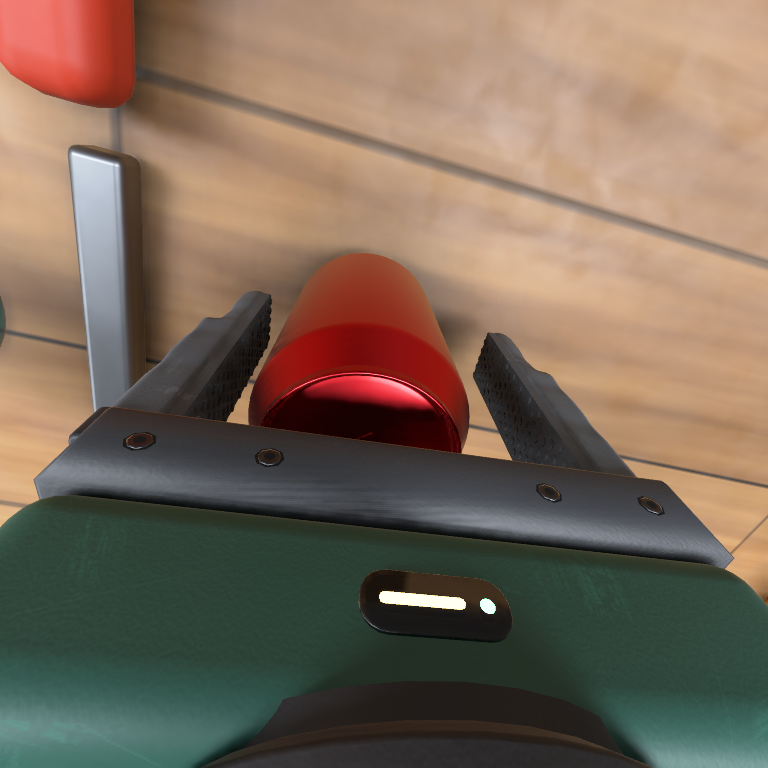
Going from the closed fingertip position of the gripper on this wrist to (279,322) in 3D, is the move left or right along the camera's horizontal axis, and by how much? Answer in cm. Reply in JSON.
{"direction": "left", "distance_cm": 5.2}

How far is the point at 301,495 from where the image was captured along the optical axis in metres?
0.062

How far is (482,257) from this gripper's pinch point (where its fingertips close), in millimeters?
68

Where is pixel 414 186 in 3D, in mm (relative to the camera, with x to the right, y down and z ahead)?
(14, -90, 183)

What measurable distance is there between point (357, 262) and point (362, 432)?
0.291ft

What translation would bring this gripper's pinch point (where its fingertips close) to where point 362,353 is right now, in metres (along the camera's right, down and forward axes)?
(-0.003, 0.014, -0.085)

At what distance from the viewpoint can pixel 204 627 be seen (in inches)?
1.67

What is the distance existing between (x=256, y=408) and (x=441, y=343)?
2.24 inches

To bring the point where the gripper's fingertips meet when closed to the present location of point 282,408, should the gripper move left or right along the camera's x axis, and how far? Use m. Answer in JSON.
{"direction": "left", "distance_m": 0.023}

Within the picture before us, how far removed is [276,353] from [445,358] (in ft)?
0.151

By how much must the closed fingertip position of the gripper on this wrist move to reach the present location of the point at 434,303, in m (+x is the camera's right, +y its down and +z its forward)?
(0.029, -0.021, 0.026)

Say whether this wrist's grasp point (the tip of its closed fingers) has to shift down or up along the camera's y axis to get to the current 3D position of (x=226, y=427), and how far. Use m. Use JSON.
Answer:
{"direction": "down", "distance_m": 0.029}

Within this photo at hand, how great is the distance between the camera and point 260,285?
203 mm

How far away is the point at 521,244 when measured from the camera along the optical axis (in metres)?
0.197

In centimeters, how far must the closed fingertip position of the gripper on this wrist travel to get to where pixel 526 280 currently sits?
8.5

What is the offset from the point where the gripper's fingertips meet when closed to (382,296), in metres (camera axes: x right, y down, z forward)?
(0.002, -0.007, -0.056)

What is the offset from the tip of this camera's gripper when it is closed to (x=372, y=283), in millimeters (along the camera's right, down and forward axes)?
(-1, -14, -45)

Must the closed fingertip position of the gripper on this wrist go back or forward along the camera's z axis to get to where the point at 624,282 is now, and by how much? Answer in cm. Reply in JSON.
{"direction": "forward", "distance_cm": 2.4}

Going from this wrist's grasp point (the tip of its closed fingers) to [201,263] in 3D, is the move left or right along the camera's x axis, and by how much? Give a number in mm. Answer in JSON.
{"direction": "left", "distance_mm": 86}

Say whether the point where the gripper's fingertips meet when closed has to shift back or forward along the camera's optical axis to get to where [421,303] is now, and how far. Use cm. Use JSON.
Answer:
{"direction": "back", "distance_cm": 3.7}
